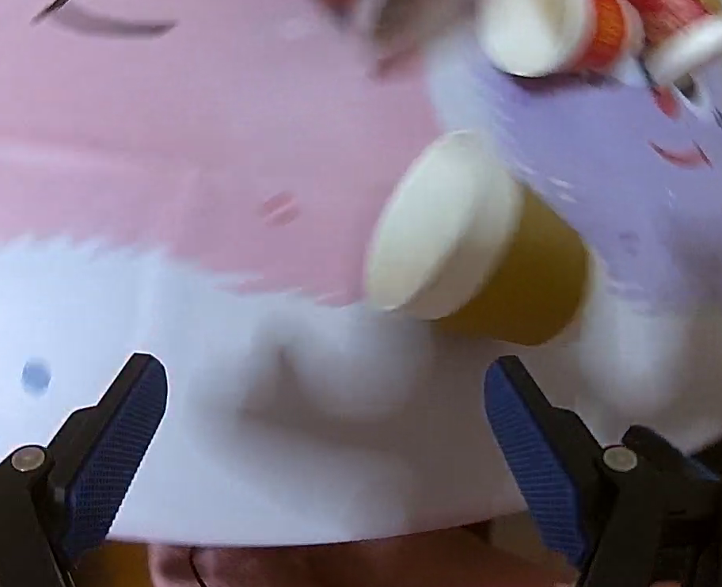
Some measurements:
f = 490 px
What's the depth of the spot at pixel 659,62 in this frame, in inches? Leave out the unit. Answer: 10.8
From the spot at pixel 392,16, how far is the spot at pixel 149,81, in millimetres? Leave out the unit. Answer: 131
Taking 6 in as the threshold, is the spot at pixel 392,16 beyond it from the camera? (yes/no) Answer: yes
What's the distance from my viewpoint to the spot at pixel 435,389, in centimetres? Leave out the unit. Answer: 23.1
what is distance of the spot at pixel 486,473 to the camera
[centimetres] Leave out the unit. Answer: 23.8
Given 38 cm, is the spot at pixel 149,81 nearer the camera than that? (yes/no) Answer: yes
